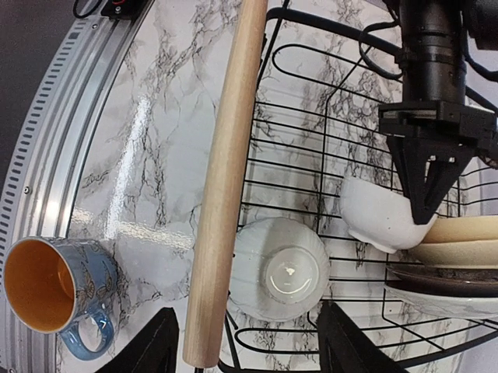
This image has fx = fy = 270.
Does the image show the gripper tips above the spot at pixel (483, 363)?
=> Yes
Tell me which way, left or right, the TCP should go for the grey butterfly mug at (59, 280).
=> Left
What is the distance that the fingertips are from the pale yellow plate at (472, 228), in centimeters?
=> 24.8 cm
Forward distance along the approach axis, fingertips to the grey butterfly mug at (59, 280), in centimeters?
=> 11.5 cm
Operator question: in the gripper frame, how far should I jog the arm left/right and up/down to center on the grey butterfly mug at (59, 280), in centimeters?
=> 22.0 cm to the left; 12.7 cm down
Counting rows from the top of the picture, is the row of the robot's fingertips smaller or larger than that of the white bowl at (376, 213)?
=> Larger
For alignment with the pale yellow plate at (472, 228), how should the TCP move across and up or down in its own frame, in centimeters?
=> 22.6 cm to the right; 3.9 cm down
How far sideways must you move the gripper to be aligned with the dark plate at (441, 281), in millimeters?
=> 183 mm to the right
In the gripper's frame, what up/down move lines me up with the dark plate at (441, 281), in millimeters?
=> 79 mm down
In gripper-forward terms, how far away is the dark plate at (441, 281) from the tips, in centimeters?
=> 6.9 cm
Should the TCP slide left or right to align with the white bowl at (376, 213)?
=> Right
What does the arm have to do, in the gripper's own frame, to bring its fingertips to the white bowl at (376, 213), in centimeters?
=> 11.3 cm to the right; 3.0 cm down; 11.8 cm forward
